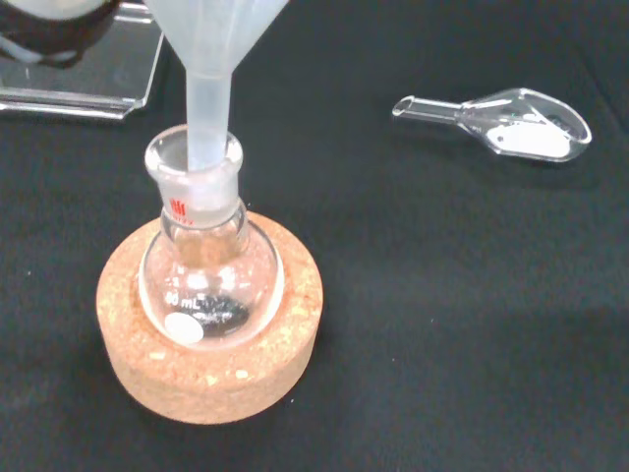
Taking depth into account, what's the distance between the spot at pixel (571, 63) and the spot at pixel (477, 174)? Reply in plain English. Roughly 0.144 m in a straight line.
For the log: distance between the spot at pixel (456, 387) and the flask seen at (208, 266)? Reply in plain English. Close to 0.106 m.
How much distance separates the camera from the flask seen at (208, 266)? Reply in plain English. Somewhere near 0.182 m.
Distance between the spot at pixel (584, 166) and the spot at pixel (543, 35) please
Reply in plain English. It comes to 0.136 m.
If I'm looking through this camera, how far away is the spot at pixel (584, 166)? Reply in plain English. Estimated at 0.320 m.
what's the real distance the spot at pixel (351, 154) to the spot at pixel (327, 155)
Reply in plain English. Around 0.012 m.
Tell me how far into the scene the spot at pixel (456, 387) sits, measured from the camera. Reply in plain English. Roughly 0.225 m from the viewpoint.
